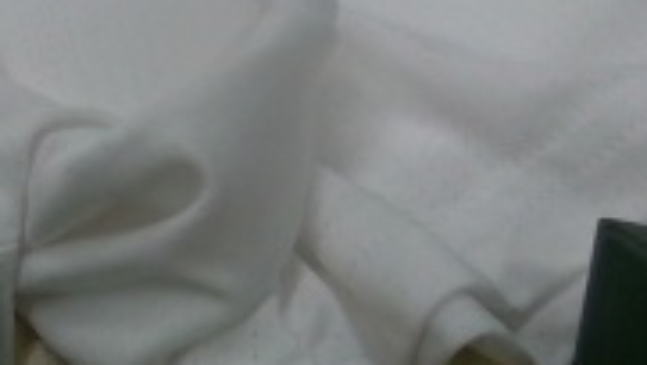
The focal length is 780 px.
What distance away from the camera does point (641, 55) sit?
129 millimetres

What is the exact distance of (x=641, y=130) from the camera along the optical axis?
0.111 metres

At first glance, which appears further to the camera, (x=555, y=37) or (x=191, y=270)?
(x=555, y=37)

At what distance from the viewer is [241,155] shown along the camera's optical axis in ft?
0.309

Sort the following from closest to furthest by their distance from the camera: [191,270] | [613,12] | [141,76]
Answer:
[191,270] < [141,76] < [613,12]

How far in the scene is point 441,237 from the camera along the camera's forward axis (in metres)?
0.105

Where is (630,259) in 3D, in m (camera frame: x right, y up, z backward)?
(0.033, -0.009, -0.090)

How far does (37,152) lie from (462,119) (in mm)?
59

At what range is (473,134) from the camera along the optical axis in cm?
11.4

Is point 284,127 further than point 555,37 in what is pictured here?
No

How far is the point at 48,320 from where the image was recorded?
9.1 centimetres

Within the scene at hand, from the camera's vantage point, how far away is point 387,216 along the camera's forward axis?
10.1cm

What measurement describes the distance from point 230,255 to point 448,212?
32 millimetres

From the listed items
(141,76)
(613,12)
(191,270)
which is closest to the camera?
(191,270)

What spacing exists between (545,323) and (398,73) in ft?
0.133

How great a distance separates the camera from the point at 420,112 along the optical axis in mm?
116

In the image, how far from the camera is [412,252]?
0.321ft

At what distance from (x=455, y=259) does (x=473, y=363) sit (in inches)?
0.53

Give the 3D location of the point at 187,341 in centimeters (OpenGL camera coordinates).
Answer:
(-1.6, -1.9, -9.0)

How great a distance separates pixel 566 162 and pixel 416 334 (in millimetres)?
35

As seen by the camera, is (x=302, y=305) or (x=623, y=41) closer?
(x=302, y=305)

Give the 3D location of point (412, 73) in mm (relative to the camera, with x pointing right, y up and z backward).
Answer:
(12, 16, -117)

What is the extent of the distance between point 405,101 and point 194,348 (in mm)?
49
